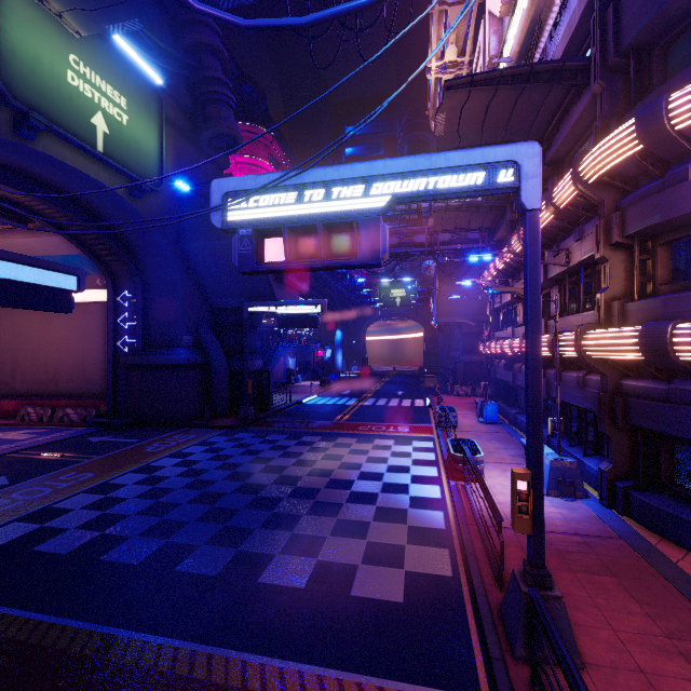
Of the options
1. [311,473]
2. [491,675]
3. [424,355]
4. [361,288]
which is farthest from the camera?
[424,355]

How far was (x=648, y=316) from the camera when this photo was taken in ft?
26.2

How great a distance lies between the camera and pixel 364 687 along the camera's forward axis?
4.54 metres

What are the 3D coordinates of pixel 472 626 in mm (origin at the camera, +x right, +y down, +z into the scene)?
(2024, 4487, 5512)

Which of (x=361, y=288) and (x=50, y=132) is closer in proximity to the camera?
(x=50, y=132)

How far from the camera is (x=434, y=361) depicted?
222ft

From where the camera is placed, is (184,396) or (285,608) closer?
(285,608)

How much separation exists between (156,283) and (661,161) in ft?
76.1

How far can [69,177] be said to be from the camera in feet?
50.1

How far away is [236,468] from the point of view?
13062mm

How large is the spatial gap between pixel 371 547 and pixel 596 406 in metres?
7.48

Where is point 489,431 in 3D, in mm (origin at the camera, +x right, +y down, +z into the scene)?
(7438, 4429, 17828)

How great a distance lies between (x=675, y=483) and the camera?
26.8 ft

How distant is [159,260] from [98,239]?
3162 mm

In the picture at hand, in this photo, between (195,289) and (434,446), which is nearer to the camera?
(434,446)

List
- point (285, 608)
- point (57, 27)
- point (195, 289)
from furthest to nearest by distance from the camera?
1. point (195, 289)
2. point (57, 27)
3. point (285, 608)

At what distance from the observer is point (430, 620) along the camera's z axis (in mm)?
5648

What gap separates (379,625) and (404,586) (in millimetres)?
1062

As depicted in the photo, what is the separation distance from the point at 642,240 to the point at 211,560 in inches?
491

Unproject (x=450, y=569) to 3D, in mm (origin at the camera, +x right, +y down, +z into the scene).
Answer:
(2117, 4506, 6949)

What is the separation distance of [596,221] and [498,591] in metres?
9.38

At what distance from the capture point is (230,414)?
23203 mm

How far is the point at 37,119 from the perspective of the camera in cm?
1231
